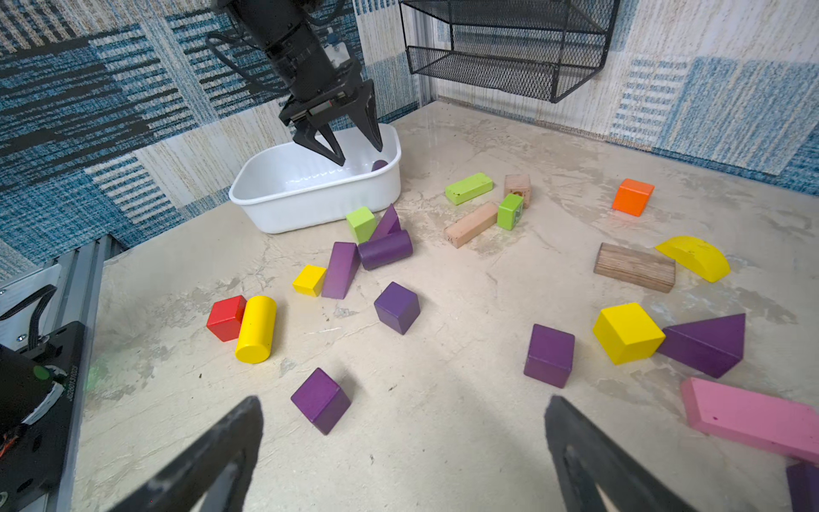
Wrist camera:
Checking alignment with the yellow wooden cube at (629,335): does the arm go left or right?

right

Of the red wooden cube at (228,310) and the yellow wooden cylinder at (254,345), which is nearer to your fingertips?

yellow wooden cylinder

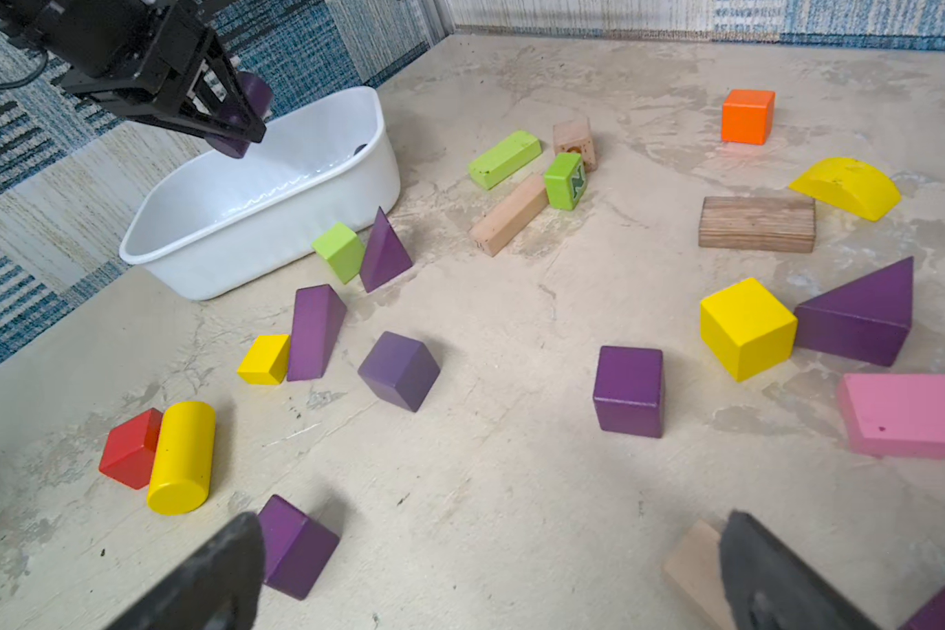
Checking alignment with the yellow wooden cube at (746,324): does the arm go left or right?

right

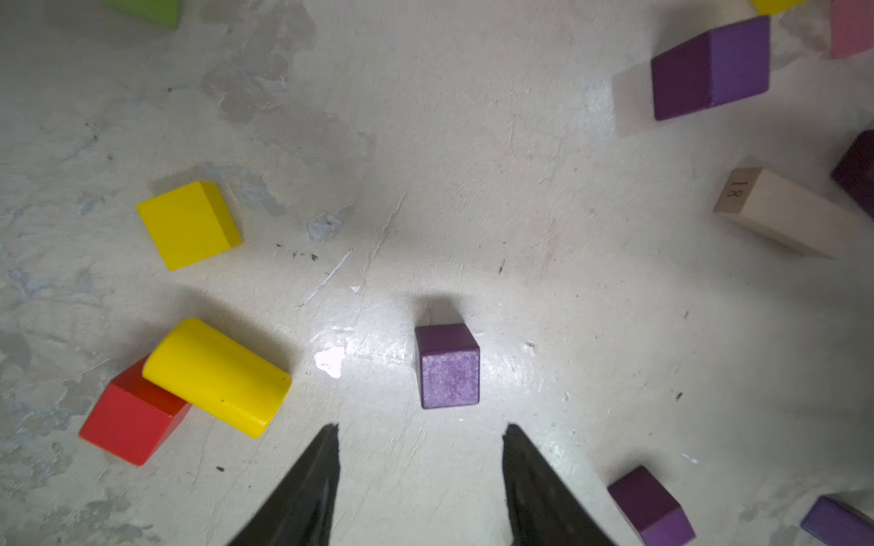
Checking alignment with the small dark-purple wooden block at (447,344): does the arm go left or right?

right

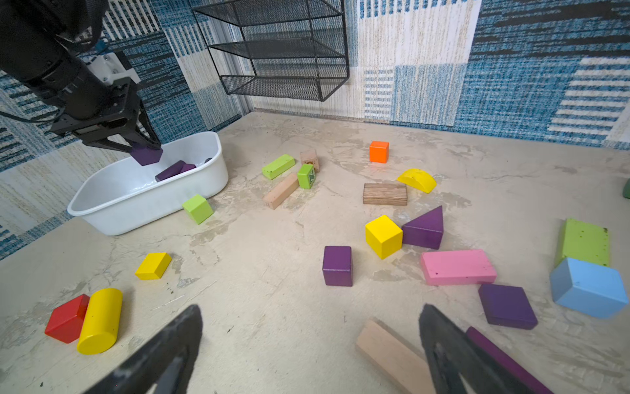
Checking alignment with the purple block at (508,311): does the arm go left or right?

right

